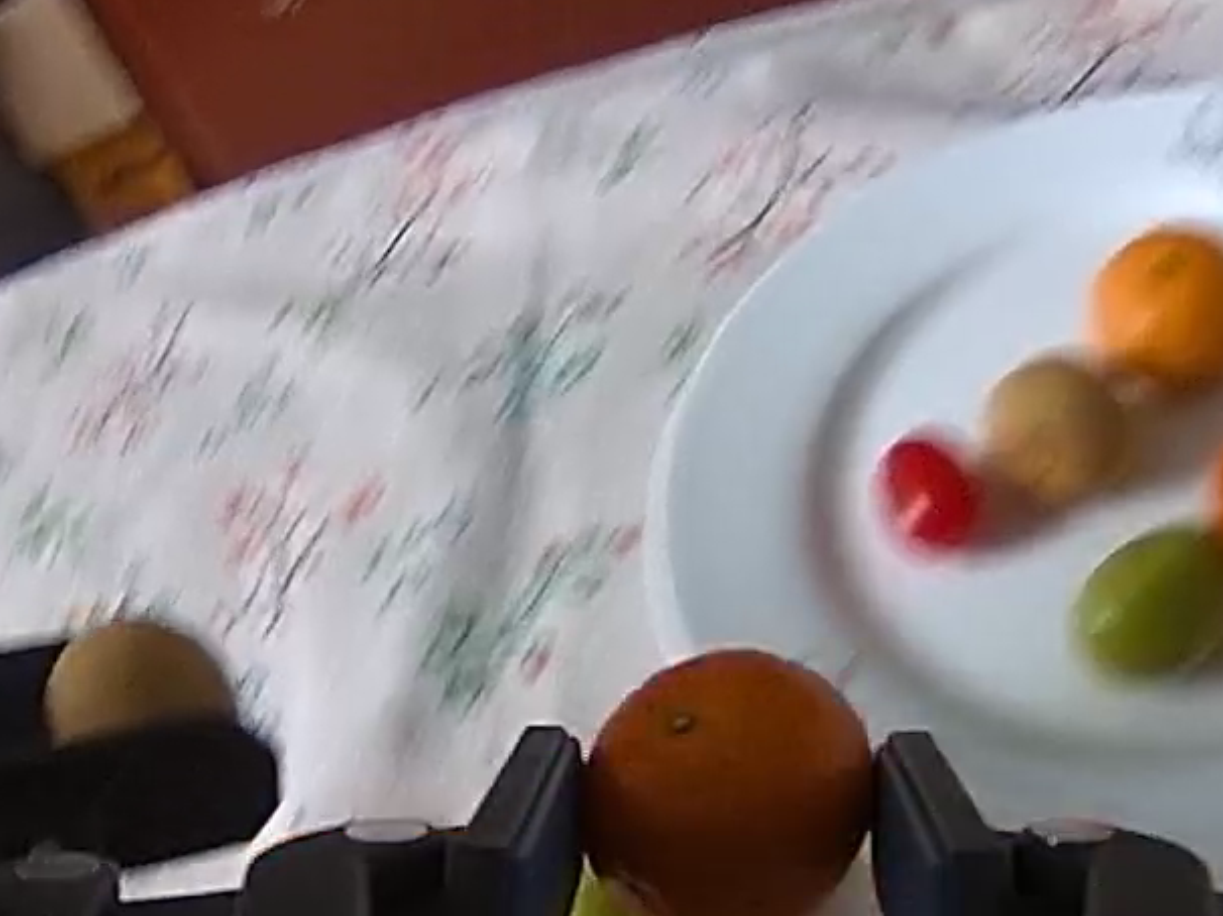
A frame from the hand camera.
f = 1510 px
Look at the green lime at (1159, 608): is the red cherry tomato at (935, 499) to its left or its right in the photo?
left

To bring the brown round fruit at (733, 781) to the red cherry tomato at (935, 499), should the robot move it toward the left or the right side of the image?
right

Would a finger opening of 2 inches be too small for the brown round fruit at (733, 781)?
no

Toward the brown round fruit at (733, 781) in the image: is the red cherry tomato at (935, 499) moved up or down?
down

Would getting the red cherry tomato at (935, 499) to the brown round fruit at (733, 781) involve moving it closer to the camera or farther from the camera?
closer

